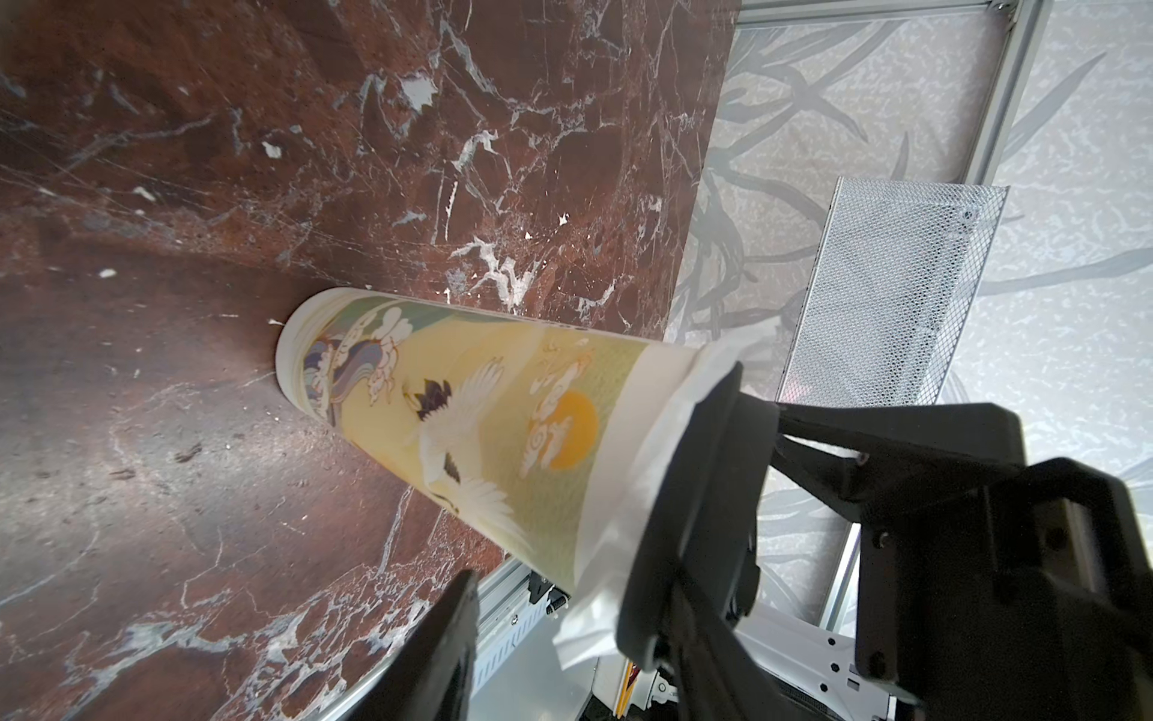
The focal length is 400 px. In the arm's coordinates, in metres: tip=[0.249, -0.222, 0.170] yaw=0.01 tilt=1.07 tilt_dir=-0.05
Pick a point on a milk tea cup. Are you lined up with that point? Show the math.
Milk tea cup: at (487, 406)
Spot straight below the gripper: (468, 529)
Offset right in the image ≈ 0.015 m
Offset up in the image ≈ 0.028 m
Image right, in the arm's axes = (cos(yaw), sin(yaw)) = (cos(0.01), sin(0.01)) = (1.000, 0.010)
Image up, in the arm's axes = (-sin(yaw), cos(yaw)) = (-0.010, 1.000)
Move = offset right × image right + offset up × image up = 0.015 × (1.000, 0.010) + 0.028 × (-0.010, 1.000) = (0.015, 0.028) m
Target = tip + move = (0.249, -0.222) + (0.015, 0.028) = (0.264, -0.194) m
Distance to move = √(0.015² + 0.028²) = 0.032 m
Lined up (within 0.02 m)? 0.032 ≥ 0.02, so no
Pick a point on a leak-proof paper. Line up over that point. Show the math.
Leak-proof paper: at (623, 536)
Spot straight below the gripper: (468, 529)
Offset right in the image ≈ 0.003 m
Offset up in the image ≈ 0.019 m
Image right, in the arm's axes = (cos(yaw), sin(yaw)) = (cos(0.01), sin(0.01)) = (1.000, 0.010)
Image up, in the arm's axes = (-sin(yaw), cos(yaw)) = (-0.010, 1.000)
Move = offset right × image right + offset up × image up = 0.003 × (1.000, 0.010) + 0.019 × (-0.010, 1.000) = (0.003, 0.019) m
Target = tip + move = (0.249, -0.222) + (0.003, 0.019) = (0.252, -0.203) m
Distance to move = √(0.003² + 0.019²) = 0.019 m
Lined up to begin with (within 0.02 m)? 0.019 < 0.02, so yes
